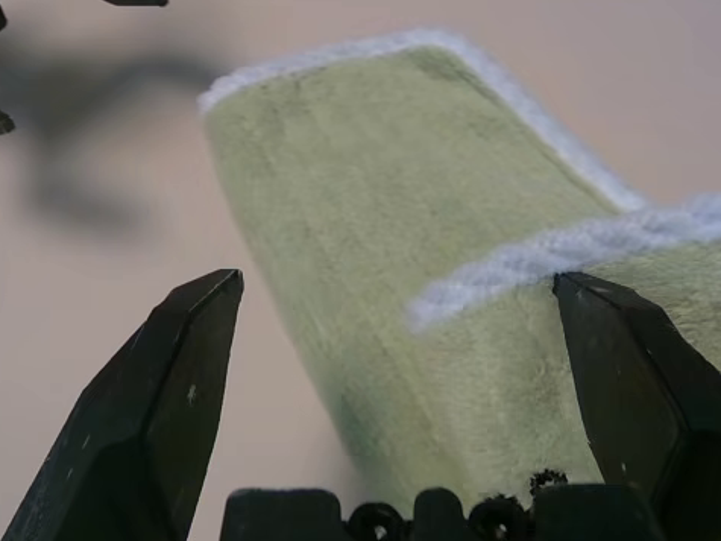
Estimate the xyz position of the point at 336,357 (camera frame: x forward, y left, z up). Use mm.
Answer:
(183, 8, -26)

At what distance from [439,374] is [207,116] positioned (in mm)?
139

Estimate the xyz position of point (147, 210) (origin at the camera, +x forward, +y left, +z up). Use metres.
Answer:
(0.229, 0.083, 0.023)

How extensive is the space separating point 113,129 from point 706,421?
0.811 ft

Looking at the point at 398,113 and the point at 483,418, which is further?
the point at 398,113

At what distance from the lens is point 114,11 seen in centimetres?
30.2

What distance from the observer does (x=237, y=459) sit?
173 mm

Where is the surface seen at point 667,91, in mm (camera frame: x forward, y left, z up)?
(229, -117, 68)

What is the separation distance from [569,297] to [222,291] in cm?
6.7

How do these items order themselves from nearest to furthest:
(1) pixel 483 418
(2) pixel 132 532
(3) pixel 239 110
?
(2) pixel 132 532 → (1) pixel 483 418 → (3) pixel 239 110

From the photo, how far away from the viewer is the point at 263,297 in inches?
7.93

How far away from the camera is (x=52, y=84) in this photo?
276mm

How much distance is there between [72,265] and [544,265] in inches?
6.52

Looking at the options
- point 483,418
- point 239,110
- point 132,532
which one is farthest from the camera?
point 239,110

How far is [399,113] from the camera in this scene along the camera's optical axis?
23.2 cm

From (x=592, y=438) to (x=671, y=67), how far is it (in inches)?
7.36

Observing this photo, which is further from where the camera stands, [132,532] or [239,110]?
[239,110]

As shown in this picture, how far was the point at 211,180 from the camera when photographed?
0.23 meters

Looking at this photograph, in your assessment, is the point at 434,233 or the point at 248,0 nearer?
the point at 434,233

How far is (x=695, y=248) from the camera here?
18.8 cm

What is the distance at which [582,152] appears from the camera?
0.680 feet

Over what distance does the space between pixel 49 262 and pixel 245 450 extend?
0.358 ft

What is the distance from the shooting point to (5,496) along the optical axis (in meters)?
0.17
